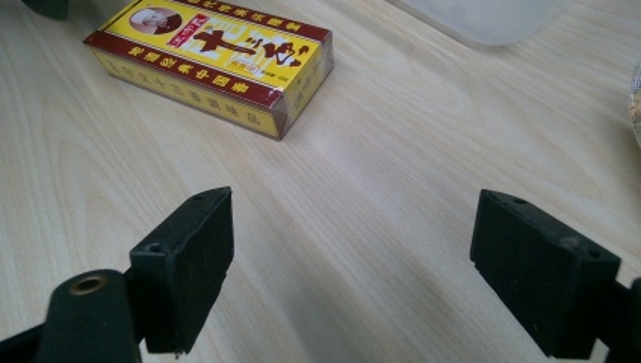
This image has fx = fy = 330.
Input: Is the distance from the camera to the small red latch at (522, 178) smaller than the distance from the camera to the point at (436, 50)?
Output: Can't see any small red latch.
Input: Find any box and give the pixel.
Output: (210, 58)
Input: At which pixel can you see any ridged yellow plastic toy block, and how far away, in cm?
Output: Not found.
